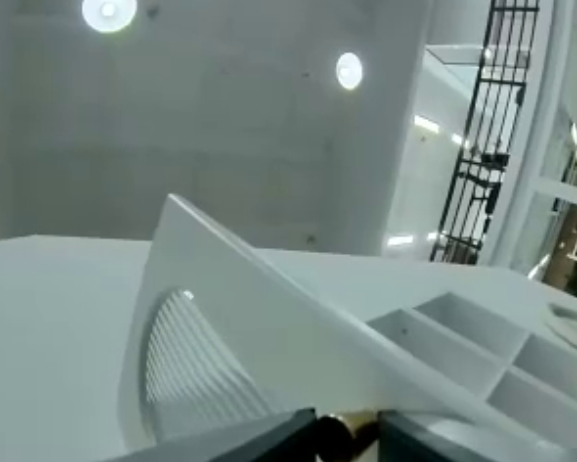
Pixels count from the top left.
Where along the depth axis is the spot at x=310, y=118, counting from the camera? approx. 5.27 m
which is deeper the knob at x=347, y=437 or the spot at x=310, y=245 the spot at x=310, y=245
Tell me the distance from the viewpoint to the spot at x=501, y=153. approx. 4.07 m
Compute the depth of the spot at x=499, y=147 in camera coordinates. approx. 4.12 m
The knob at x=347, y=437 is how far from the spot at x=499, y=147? approx. 5.53 m
